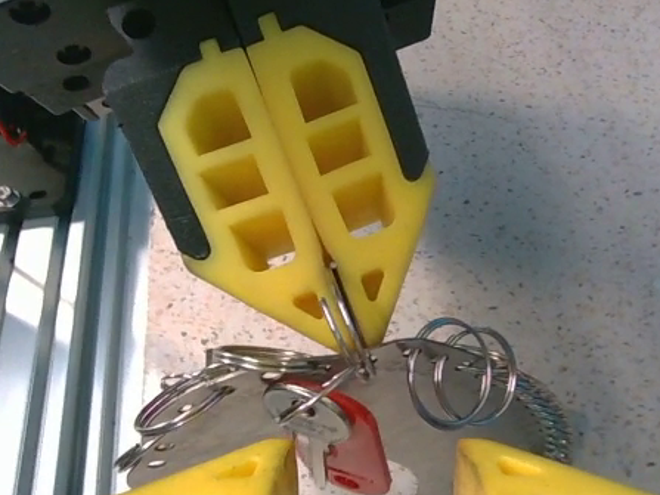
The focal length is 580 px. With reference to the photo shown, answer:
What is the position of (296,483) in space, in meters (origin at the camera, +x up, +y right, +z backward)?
(-0.038, -0.005, -0.092)

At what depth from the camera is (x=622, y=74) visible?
40.1 centimetres

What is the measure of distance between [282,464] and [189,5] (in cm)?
8.4

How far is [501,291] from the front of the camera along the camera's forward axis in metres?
0.311

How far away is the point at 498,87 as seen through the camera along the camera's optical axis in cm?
40.2

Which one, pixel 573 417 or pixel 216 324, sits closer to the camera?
pixel 573 417

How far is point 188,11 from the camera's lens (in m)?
0.110

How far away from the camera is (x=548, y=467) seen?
76mm

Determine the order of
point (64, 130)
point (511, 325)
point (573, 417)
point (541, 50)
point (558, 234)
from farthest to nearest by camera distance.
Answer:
point (541, 50) → point (64, 130) → point (558, 234) → point (511, 325) → point (573, 417)

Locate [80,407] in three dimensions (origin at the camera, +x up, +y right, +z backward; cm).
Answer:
(-8.0, -12.5, -29.6)

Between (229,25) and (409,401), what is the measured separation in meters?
0.082

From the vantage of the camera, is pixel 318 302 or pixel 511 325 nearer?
pixel 318 302

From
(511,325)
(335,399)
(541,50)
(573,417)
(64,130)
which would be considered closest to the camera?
(335,399)

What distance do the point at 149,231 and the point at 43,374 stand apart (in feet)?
0.322

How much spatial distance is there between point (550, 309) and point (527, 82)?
183 mm

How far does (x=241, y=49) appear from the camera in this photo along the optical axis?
108mm

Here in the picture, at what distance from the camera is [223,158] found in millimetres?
108

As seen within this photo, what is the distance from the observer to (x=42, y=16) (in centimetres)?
11.3

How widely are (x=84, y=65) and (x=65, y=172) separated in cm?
27.1

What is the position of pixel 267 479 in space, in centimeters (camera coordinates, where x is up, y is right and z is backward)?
(-3.1, -0.8, -7.6)

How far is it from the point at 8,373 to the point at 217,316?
0.110 metres

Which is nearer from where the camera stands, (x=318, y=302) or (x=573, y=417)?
(x=318, y=302)

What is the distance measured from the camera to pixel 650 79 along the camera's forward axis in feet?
1.302
